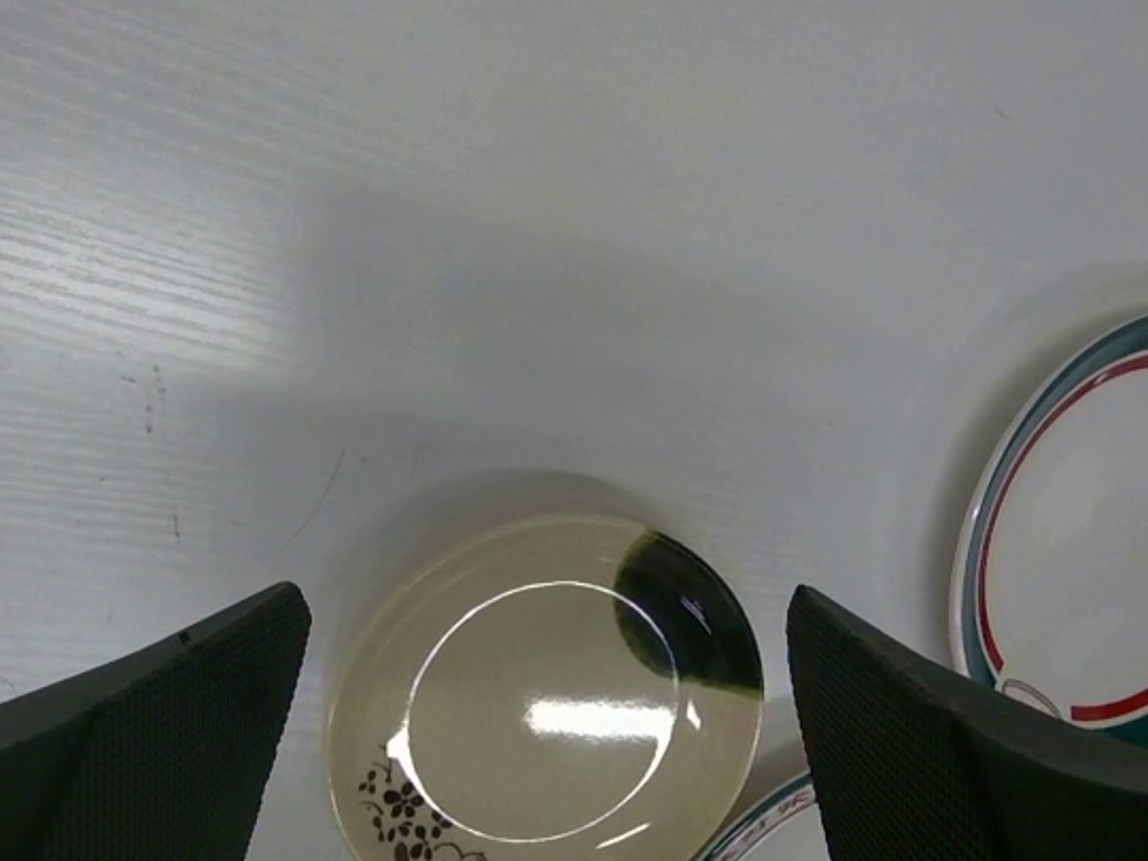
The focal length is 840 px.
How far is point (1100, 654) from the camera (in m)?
0.35
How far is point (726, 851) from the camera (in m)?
0.30
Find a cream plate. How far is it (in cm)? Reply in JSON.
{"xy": [544, 726], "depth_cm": 28.6}
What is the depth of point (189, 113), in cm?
21.9
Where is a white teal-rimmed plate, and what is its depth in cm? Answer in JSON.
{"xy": [1106, 560], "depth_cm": 34.4}
